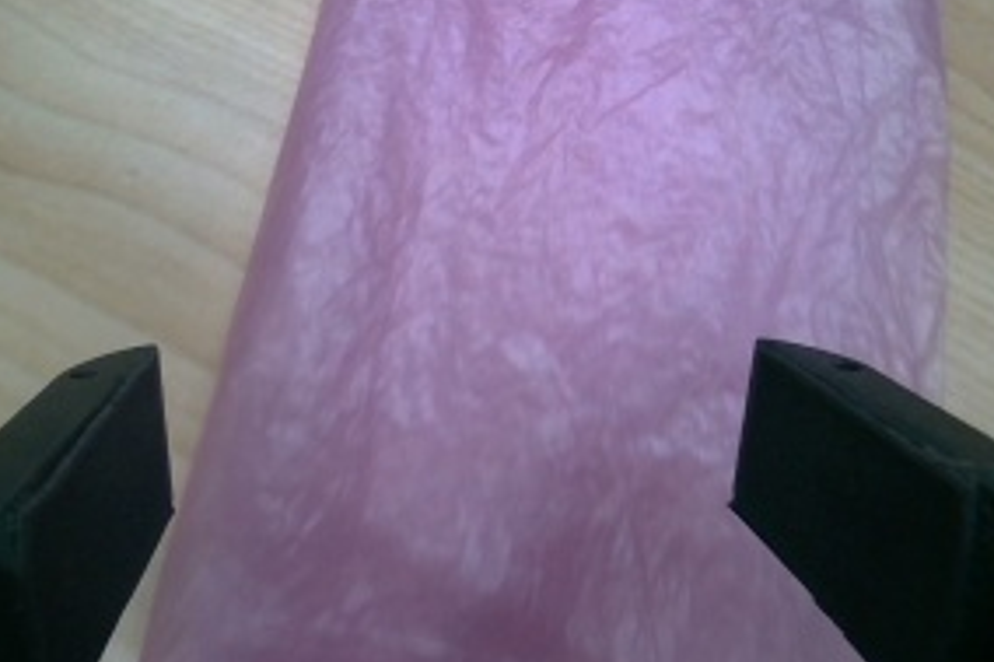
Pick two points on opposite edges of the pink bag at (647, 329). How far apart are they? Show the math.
True size ~ 12.6 cm
Edge pixels: (232, 329), (936, 329)
Size in pixels = 936 - 232 = 704 px
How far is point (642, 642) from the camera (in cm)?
9.8
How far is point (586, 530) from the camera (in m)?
0.105
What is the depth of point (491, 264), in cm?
13.8
